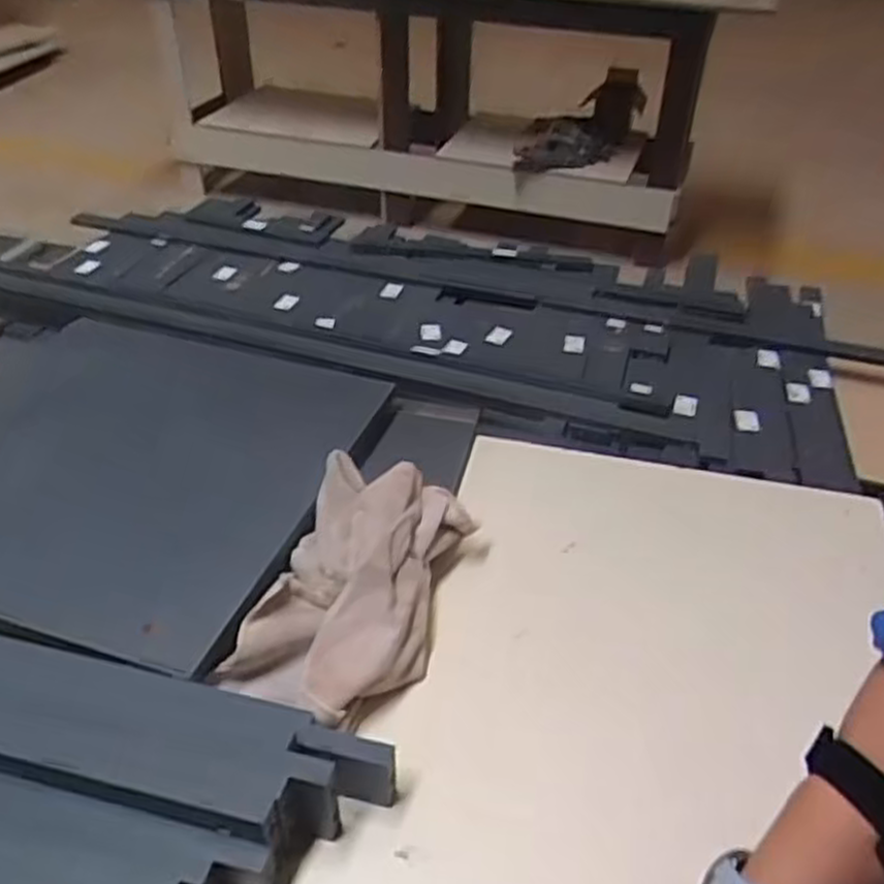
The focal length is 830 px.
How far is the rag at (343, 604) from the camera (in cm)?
76.0
